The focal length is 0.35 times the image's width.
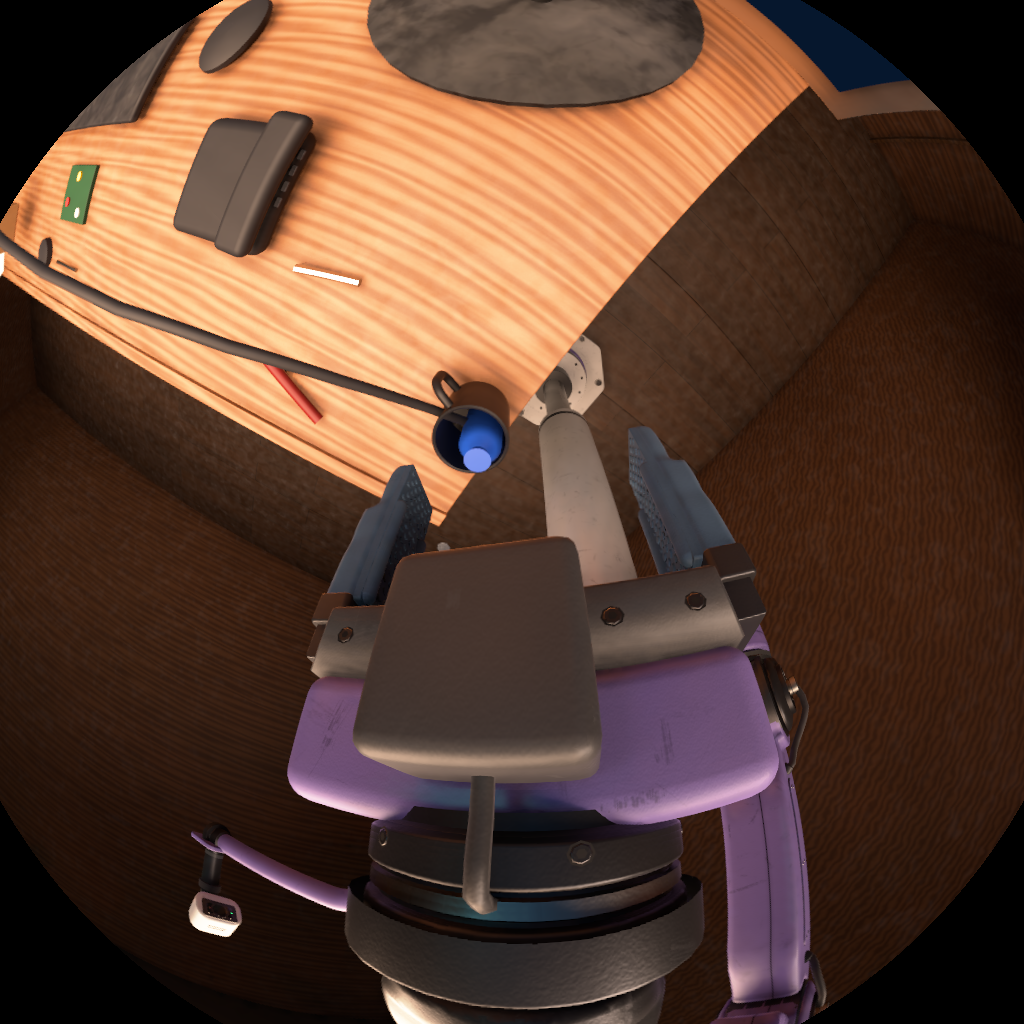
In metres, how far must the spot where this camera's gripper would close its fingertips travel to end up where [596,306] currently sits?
0.329

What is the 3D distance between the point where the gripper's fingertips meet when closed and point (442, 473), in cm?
39.7

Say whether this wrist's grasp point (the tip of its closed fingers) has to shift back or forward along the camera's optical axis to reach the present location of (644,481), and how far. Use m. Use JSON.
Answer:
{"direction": "back", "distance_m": 0.039}

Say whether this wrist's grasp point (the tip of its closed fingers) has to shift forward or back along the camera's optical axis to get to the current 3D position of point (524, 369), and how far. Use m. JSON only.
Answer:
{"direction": "forward", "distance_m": 0.272}

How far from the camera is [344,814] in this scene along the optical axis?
1.111 metres

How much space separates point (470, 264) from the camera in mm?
341

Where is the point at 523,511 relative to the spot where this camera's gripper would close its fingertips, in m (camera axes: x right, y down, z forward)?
(0.045, 0.016, 1.390)

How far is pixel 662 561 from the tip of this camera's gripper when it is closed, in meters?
0.073

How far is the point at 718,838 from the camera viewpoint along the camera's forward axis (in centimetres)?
56.4

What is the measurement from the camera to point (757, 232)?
0.727 m

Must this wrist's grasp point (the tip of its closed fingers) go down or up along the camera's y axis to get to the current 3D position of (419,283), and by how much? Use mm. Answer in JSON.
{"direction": "up", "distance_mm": 256}

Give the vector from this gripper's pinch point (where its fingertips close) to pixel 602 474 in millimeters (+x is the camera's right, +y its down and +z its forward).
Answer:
(148, -45, 427)

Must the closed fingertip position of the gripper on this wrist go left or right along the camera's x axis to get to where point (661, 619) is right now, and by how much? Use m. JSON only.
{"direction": "right", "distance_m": 0.024}

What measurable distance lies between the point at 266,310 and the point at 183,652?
5.866 ft

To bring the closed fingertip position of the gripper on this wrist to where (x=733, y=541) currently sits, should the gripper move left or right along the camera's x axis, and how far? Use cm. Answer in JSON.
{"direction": "right", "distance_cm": 5.6}

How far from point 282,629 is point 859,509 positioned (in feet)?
8.253

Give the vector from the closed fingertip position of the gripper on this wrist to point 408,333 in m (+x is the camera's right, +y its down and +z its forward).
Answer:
(-0.136, -0.207, 0.239)

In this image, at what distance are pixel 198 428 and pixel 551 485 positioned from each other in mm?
1792

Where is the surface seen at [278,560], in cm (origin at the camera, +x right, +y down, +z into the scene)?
(-141.1, 29.3, 180.8)

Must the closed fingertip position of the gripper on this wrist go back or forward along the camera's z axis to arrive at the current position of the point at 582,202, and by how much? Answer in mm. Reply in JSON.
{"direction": "forward", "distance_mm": 130}
